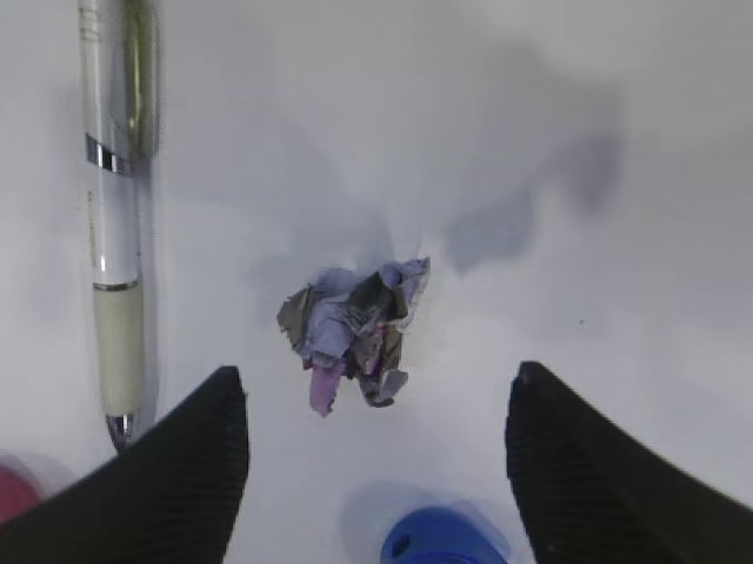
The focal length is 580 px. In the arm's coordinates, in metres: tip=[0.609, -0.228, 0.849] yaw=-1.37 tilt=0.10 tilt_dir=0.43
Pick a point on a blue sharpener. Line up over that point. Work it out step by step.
Blue sharpener: at (440, 538)
Spot straight below the gripper: (373, 325)
Gap right in the image ≈ 0.021 m
Gap up in the image ≈ -0.073 m
Image right, in the arm's axes = (cos(yaw), sin(yaw)) = (cos(-1.37), sin(-1.37)) = (0.199, -0.980)
Image up, in the arm's axes = (-sin(yaw), cos(yaw)) = (0.980, 0.199)
Move = gap right × image right + gap up × image up = 0.021 × (0.199, -0.980) + (-0.073) × (0.980, 0.199) = (-0.067, -0.035) m
New position = tip + move = (0.609, -0.228) + (-0.067, -0.035) = (0.542, -0.263) m
Distance to move = √((-0.067)² + (-0.035)²) = 0.076 m
Lined up before the move (within 0.02 m)? 0.076 ≥ 0.02, so no
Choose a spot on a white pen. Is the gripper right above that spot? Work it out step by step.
White pen: at (115, 212)
Spot straight below the gripper: (373, 325)
Gap right in the image ≈ -0.070 m
Gap up in the image ≈ 0.024 m
Image right, in the arm's axes = (cos(yaw), sin(yaw)) = (cos(-1.37), sin(-1.37)) = (0.199, -0.980)
Image up, in the arm's axes = (-sin(yaw), cos(yaw)) = (0.980, 0.199)
Move = gap right × image right + gap up × image up = -0.070 × (0.199, -0.980) + 0.024 × (0.980, 0.199) = (0.010, 0.073) m
New position = tip + move = (0.609, -0.228) + (0.010, 0.073) = (0.619, -0.155) m
Distance to move = √(0.010² + 0.073²) = 0.074 m
Lined up (within 0.02 m)? 0.074 ≥ 0.02, so no
